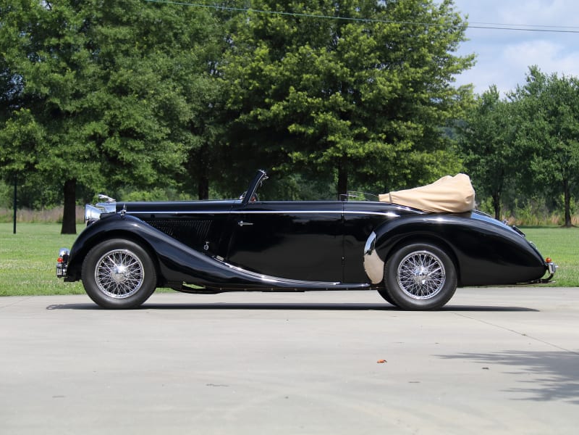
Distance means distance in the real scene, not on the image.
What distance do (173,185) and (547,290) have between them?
133 ft

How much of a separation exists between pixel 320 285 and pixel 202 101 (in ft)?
129

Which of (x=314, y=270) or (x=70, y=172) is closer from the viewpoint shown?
(x=314, y=270)

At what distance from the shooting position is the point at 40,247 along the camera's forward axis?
1145 inches

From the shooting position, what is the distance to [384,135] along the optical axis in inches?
1694

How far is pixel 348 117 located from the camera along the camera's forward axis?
4417 centimetres

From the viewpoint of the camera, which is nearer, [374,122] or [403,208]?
[403,208]

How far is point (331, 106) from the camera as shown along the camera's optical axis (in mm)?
42705

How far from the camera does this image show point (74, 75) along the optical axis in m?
42.6

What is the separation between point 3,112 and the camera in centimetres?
4382

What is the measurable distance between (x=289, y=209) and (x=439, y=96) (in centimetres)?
3560

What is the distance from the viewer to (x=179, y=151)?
151 feet

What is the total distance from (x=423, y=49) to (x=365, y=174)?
6342mm

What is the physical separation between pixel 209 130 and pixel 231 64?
4.55 m

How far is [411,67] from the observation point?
143 feet

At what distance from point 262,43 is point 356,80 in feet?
15.5

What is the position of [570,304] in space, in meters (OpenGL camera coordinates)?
(3.55, -1.10, -11.96)

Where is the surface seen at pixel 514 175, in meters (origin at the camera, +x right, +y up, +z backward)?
(18.02, 3.39, -75.99)

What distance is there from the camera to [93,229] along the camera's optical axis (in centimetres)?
1117

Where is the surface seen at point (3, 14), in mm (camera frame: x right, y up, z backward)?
(-13113, 9267, -43601)
